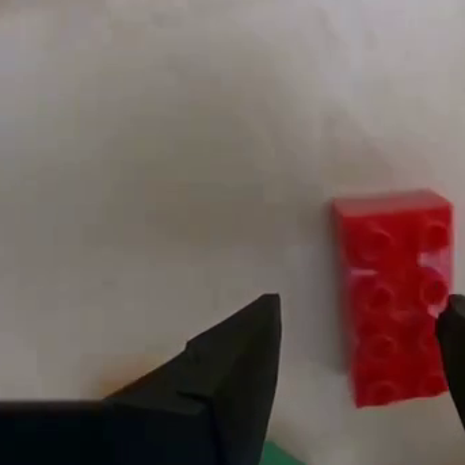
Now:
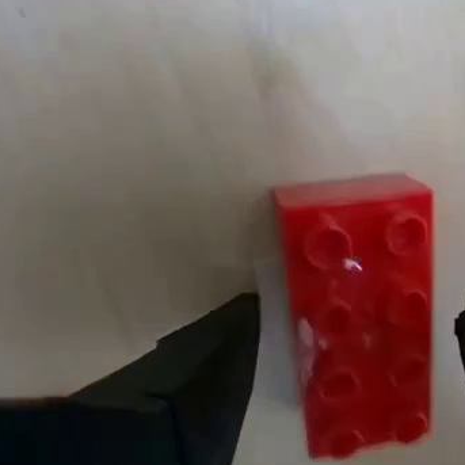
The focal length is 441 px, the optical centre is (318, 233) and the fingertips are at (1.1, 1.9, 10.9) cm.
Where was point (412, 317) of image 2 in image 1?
[437, 299]
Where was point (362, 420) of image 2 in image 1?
[398, 376]
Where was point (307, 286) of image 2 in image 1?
[358, 274]
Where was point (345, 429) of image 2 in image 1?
[385, 378]
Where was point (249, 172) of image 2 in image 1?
[316, 185]
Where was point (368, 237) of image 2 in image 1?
[404, 239]
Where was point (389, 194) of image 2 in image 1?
[420, 207]
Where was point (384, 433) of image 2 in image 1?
[414, 388]
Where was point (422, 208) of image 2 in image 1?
[445, 218]
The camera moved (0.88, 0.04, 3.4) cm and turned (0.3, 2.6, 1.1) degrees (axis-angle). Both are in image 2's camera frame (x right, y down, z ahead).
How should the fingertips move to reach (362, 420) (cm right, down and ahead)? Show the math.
Same point in image 1: (398, 376)
Lens distortion: small
Without the rotation = (398, 376) rotated by (-0.3, -2.6, -1.1) degrees = (380, 376)
Shift in y = 376 - 420 = -44 px
Pixels from centre = 376 - 233 = 143 px
Depth = (focal length * move down - pixels from centre * move ahead) / shift = (441 * 0.04 - 143 * 3.4) / (-44) = (17.64 - 486.2) / (-44) = -468.56 / (-44) = 10.6 cm
Right of the camera = (x - centre x) * depth / focal length = (362 - 318) * 10.6 / 441 = 1.1 cm
Down from the camera = (y - centre y) * depth / focal length = (420 - 233) * 10.6 / 441 = 4.5 cm
Offset = (right, down, depth) - fingertips = (1.1, 4.5, 10.6) - (1.1, 1.9, 10.9) = (0.0, 2.6, -0.3) cm
Is that point where the fingertips would close? no
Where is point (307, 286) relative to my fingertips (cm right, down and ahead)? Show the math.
Same point in image 1: (358, 274)
Lens distortion: small
Without the rotation = (358, 274) rotated by (-0.3, -2.6, -1.1) degrees = (339, 276)
Shift in x = 339 - 307 = 32 px
Pixels from centre = 339 - 318 = 21 px
Depth = (focal length * move right - pixels from centre * move ahead) / shift = (441 * 0.88 - 21 * 3.4) / 32 = (388.08 - 71.4) / 32 = 316.68 / 32 = 9.9 cm
Right of the camera = (x - centre x) * depth / focal length = (307 - 318) * 9.9 / 441 = -0.2 cm
Down from the camera = (y - centre y) * depth / focal length = (286 - 233) * 9.9 / 441 = 1.2 cm
Offset = (right, down, depth) - fingertips = (-0.2, 1.2, 9.9) - (1.1, 1.9, 10.9) = (-1.3, -0.7, -1.0) cm
Is that point where the fingertips would close? yes
